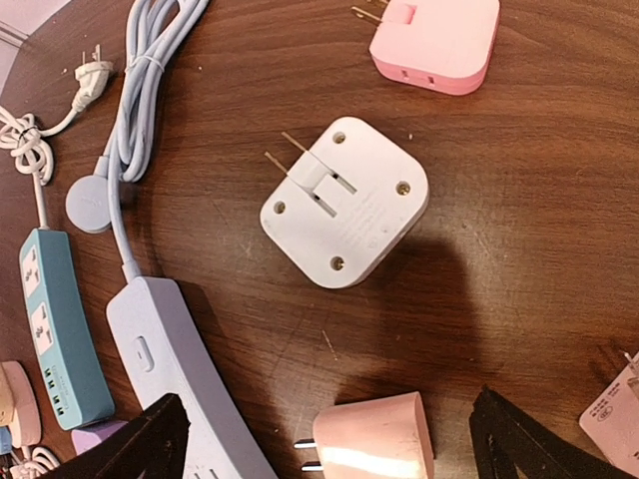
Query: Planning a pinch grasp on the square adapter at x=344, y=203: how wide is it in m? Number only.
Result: 0.064
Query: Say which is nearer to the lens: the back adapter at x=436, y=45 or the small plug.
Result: small plug
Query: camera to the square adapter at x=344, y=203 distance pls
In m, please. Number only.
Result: 0.137
